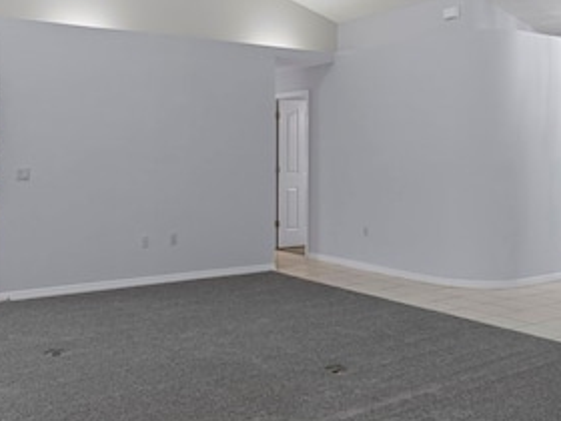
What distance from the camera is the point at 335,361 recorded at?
428cm

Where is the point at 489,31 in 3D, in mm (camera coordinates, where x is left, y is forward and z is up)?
(-1983, 6437, 1723)

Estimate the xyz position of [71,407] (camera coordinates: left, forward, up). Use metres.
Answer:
(1.08, 3.42, -1.01)

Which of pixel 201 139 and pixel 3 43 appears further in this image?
pixel 201 139

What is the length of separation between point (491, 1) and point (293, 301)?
3.64 meters

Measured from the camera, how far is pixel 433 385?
3885 millimetres

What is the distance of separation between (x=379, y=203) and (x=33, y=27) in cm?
409

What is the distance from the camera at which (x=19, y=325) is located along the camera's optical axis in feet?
16.3

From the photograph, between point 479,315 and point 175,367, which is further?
point 479,315

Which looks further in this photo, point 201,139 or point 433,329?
point 201,139

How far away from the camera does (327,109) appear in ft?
26.8

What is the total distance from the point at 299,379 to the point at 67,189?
3.23 metres

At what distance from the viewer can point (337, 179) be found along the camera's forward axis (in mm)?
8127

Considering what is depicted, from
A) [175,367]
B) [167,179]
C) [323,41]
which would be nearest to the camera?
[175,367]

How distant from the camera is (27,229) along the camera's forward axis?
5891 mm

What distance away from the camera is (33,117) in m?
5.82

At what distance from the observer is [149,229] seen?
6.62 m

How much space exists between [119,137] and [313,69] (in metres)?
3.01

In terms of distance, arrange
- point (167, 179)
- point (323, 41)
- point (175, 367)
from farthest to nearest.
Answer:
point (323, 41), point (167, 179), point (175, 367)

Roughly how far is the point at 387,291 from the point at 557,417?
10.2ft

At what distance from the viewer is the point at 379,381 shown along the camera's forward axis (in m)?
3.92

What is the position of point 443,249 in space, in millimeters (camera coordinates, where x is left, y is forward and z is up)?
(-1627, 6916, -379)

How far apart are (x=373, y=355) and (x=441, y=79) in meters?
3.42
